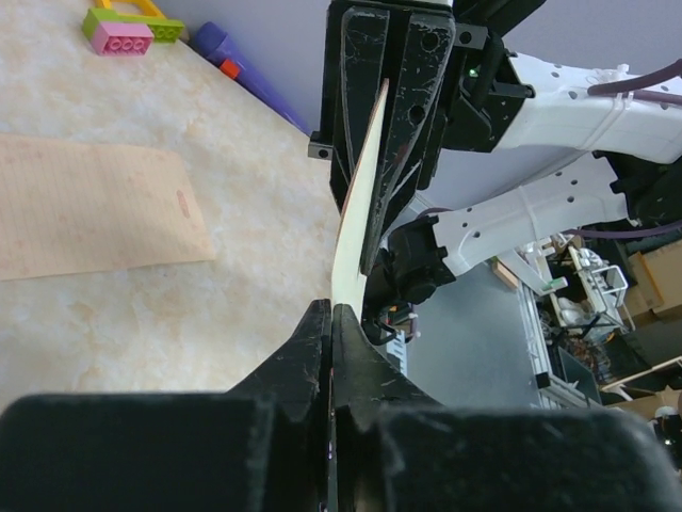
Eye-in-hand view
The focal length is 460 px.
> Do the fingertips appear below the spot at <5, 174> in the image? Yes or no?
yes
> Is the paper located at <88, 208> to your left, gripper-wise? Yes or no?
yes
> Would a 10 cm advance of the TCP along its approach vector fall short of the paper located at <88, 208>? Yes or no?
yes
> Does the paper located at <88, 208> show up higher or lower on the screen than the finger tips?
higher
